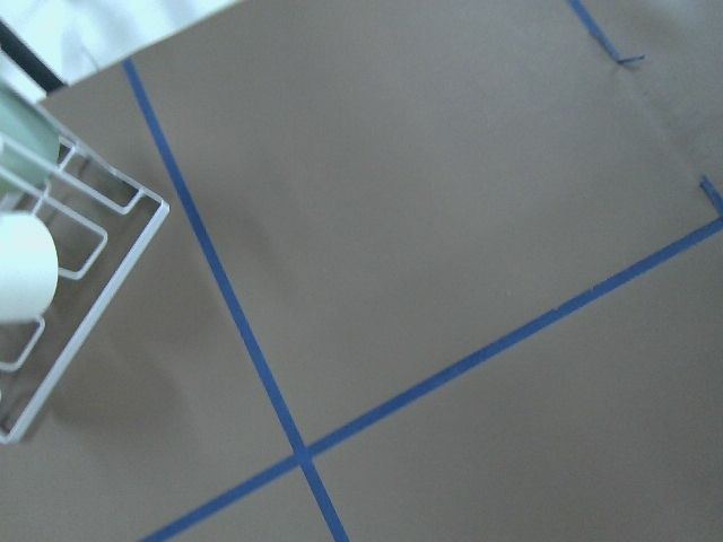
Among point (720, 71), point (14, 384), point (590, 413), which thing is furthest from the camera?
point (720, 71)

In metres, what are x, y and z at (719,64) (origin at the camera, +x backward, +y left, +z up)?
(-0.464, -0.317, 0.186)

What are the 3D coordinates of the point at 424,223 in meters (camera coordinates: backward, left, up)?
(-0.440, -0.052, 0.043)

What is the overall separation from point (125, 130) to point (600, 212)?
42.0 centimetres

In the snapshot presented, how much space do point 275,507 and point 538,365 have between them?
0.228 meters

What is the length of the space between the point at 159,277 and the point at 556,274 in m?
0.326

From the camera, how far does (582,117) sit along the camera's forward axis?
45.9cm

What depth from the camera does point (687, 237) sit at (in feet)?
1.402

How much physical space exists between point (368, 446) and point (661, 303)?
0.256 metres

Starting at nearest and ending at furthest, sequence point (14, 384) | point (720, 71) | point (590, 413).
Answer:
1. point (590, 413)
2. point (14, 384)
3. point (720, 71)

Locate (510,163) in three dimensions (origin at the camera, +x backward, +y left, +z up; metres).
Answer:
(-0.450, -0.127, 0.095)

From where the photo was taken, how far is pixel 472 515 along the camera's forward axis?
0.387m

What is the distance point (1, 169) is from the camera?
0.328 metres

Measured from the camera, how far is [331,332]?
423 mm

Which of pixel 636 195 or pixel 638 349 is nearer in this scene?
pixel 638 349

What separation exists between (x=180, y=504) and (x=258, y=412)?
8.9cm

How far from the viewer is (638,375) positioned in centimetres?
40.3

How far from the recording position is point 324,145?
461mm

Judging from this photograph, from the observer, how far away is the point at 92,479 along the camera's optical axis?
0.407 meters

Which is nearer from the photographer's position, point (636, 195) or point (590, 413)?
point (590, 413)

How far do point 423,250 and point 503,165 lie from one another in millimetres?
103

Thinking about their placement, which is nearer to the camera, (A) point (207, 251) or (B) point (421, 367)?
(B) point (421, 367)

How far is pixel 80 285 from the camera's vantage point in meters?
0.441
